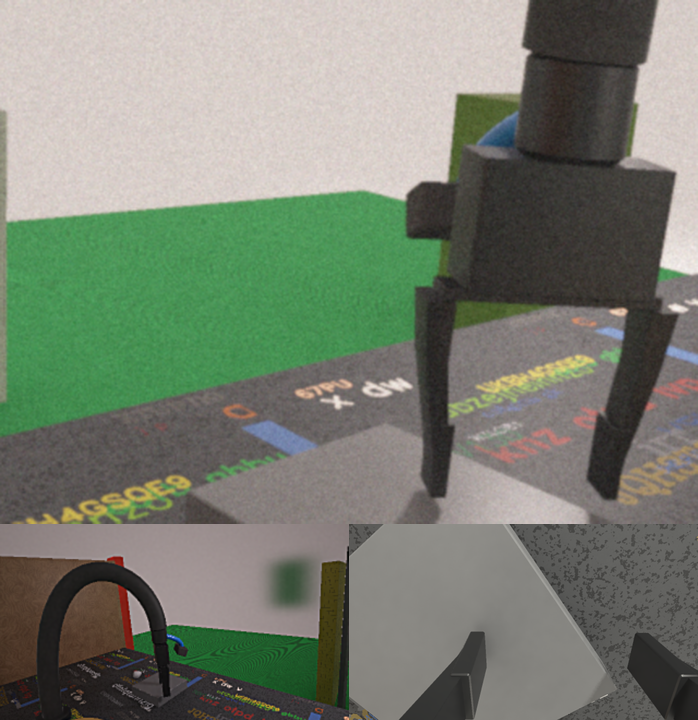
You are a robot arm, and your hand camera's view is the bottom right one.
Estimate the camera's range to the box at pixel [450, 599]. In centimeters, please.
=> 10.8 centimeters
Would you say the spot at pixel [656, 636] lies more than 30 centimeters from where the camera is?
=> no
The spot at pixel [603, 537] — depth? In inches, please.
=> 4.9 inches
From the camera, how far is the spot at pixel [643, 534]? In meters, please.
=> 0.124 meters
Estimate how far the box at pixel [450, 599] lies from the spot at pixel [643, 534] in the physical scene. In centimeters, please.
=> 10.8 centimeters
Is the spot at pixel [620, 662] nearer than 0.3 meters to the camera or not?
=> yes
